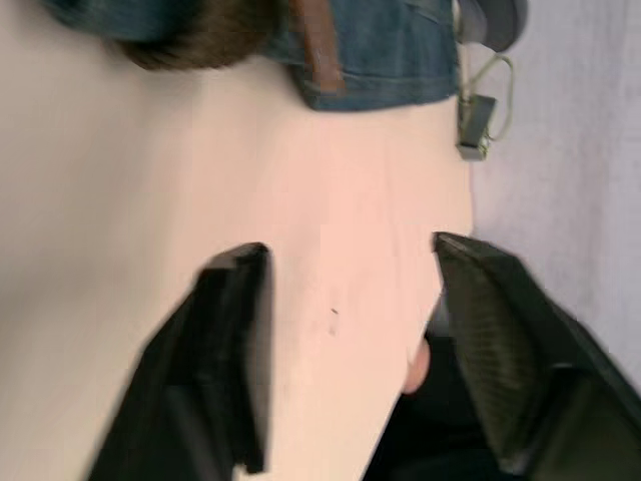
### Which one is closer to the lens, the surface at (366, 62) or the surface at (499, 420), in this image?
1) the surface at (499, 420) 2) the surface at (366, 62)
1

### Depth ordering question: the surface at (359, 70) in front of the surface at (509, 270) relative to the camera?
1) Yes 2) No
2

### Tell me how far into the scene the surface at (338, 311) sits, measured from the camera.
1) 260 millimeters 2) 554 millimeters
1

### Using depth, how far is the surface at (366, 62) from the surface at (509, 270)?
1) 409 millimeters 2) 212 millimeters
2

### If I'm looking through this camera, how far away is the surface at (387, 196)?
1) 70 millimeters 2) 333 millimeters 3) 153 millimeters
2

